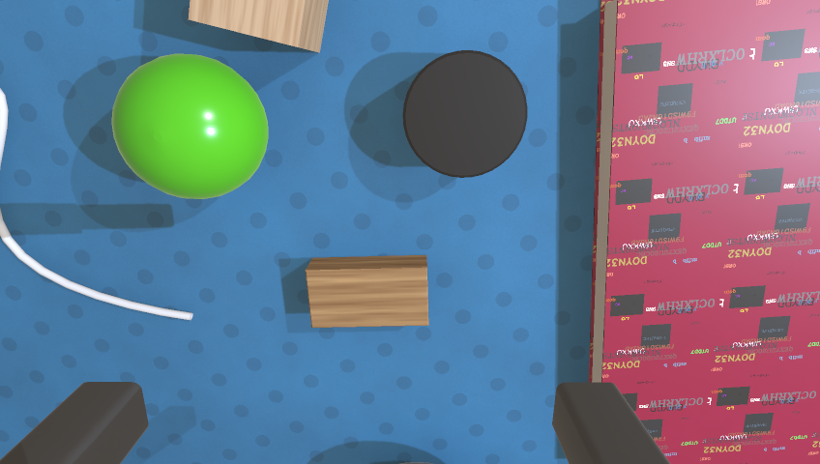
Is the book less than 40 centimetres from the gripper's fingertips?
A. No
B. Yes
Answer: B. Yes
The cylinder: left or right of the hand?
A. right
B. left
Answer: A. right
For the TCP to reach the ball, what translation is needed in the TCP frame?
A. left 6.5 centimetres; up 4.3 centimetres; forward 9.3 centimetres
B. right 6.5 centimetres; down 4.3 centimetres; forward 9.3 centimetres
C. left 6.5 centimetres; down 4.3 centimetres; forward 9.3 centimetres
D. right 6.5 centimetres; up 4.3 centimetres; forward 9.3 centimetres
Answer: A. left 6.5 centimetres; up 4.3 centimetres; forward 9.3 centimetres
